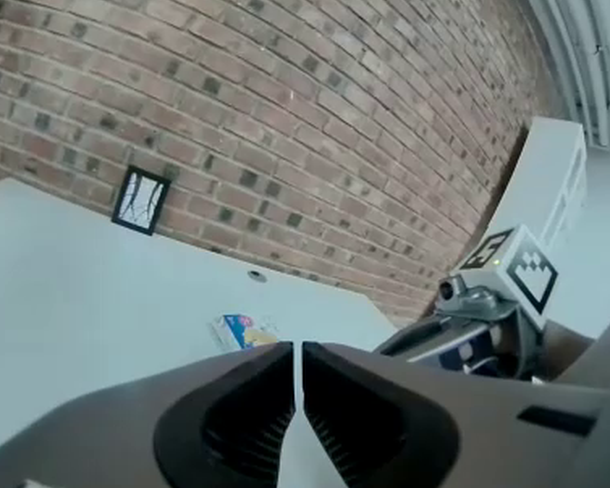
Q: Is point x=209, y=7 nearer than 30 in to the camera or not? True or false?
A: True.
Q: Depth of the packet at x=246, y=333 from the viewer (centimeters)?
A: Estimated at 42.2 cm.
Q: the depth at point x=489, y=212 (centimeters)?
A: I'd estimate 115.6 cm.
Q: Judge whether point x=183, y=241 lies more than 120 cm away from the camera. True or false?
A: False.
